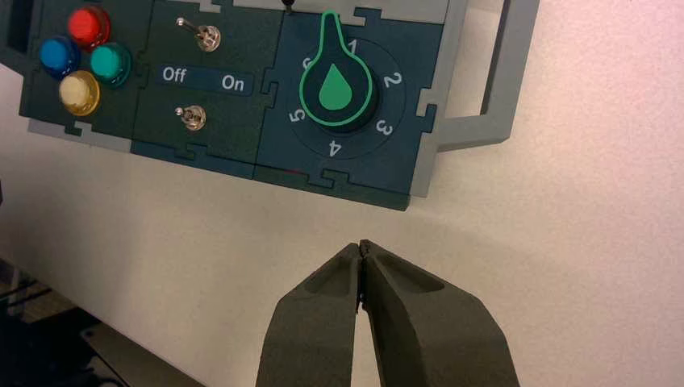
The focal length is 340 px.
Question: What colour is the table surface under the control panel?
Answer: The table surface is a pale off-white or beige.

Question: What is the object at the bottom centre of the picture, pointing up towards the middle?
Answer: It is your dark gripper, with its fingertips together.

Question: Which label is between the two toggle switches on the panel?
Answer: The Off/On label

Question: In the real world, how wide is the blue button near (58, 56), in cm? Just the number.
Answer: 3

